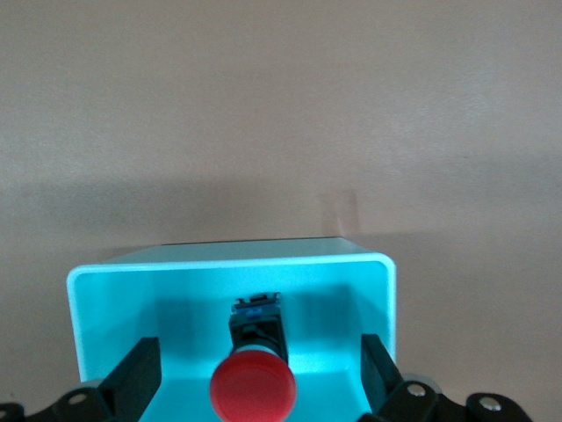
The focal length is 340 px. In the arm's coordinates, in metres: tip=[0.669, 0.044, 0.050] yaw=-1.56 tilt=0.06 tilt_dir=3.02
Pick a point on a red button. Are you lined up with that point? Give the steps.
Red button: at (252, 388)
Where the gripper would land: (262, 343)
Error right in the picture: about -0.003 m
Error up in the picture: about -0.013 m
Picture right, in the arm's axes = (cos(yaw), sin(yaw)) = (cos(-1.56), sin(-1.56)) = (0.011, -1.000)
Picture up, in the arm's axes = (-sin(yaw), cos(yaw)) = (1.000, 0.011)
Move = error right * picture right + error up * picture up = -0.003 * (0.011, -1.000) + (-0.013) * (1.000, 0.011) = (-0.013, 0.003) m
New position = tip + move = (0.669, 0.044) + (-0.013, 0.003) = (0.656, 0.047) m
Distance to move = sqrt((-0.013)^2 + 0.003^2) = 0.013 m
Lined up (within 0.02 m)? 0.013 < 0.02, so yes
